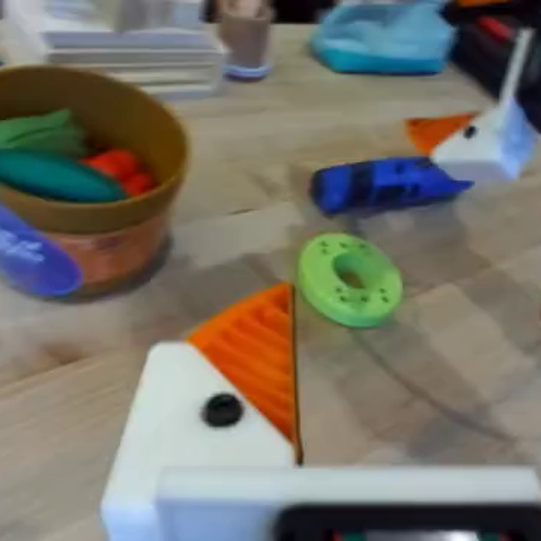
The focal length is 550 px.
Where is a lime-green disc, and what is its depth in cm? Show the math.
Pixel: (349, 277)
Opposite edges: (300, 255), (397, 304)
Span in the image = √((397 − 300)² + (304 − 255)²) = 109 px
Real span ≈ 8.7 cm
Depth = focal length × real span / span in the image = 550 × 8.7 / 109 = 43.9 cm
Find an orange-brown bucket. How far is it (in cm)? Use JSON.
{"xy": [65, 248], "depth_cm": 31.7}
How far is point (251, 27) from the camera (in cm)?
58.4
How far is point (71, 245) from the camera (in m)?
0.315
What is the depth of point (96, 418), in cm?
32.4
